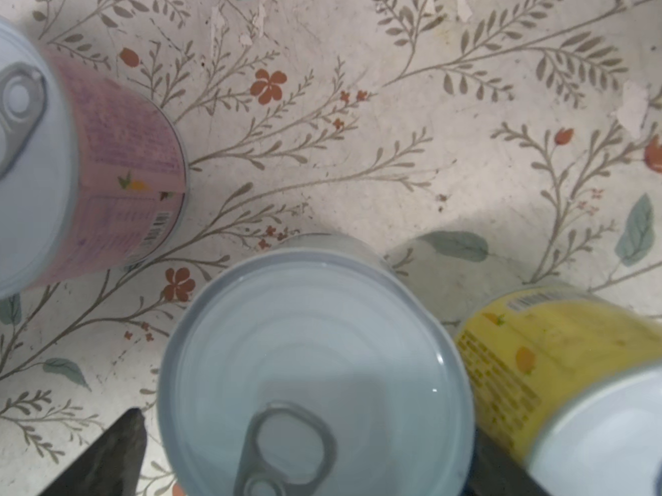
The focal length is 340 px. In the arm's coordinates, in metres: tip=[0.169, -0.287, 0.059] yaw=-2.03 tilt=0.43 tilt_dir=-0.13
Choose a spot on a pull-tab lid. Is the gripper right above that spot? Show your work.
Pull-tab lid: at (317, 424)
Where the gripper would land: (287, 428)
Gap right in the image ~ 0.009 m
Gap up in the image ~ 0.009 m
Image right, in the arm's axes = (cos(yaw), sin(yaw)) = (cos(-2.03), sin(-2.03)) = (-0.443, -0.896)
Image up, in the arm's axes = (-sin(yaw), cos(yaw)) = (0.896, -0.443)
Move = gap right * image right + gap up * image up = 0.009 * (-0.443, -0.896) + 0.009 * (0.896, -0.443) = (0.004, -0.012) m
Goal = tip + move = (0.169, -0.287) + (0.004, -0.012) = (0.173, -0.299) m
Length of the move = sqrt(0.004**2 + (-0.012)**2) = 0.013 m
Lined up (within 0.02 m)? 0.013 < 0.02, so yes
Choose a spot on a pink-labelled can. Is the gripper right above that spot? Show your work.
Pink-labelled can: at (17, 166)
Where the gripper would land: (287, 428)
Gap right in the image ~ -0.070 m
Gap up in the image ~ 0.068 m
Image right, in the arm's axes = (cos(yaw), sin(yaw)) = (cos(-2.03), sin(-2.03)) = (-0.443, -0.896)
Image up, in the arm's axes = (-sin(yaw), cos(yaw)) = (0.896, -0.443)
Move = gap right * image right + gap up * image up = -0.070 * (-0.443, -0.896) + 0.068 * (0.896, -0.443) = (0.092, 0.033) m
Goal = tip + move = (0.169, -0.287) + (0.092, 0.033) = (0.261, -0.254) m
Length of the move = sqrt(0.092**2 + 0.033**2) = 0.098 m
Lined up (within 0.02 m)? 0.098 >= 0.02, so no
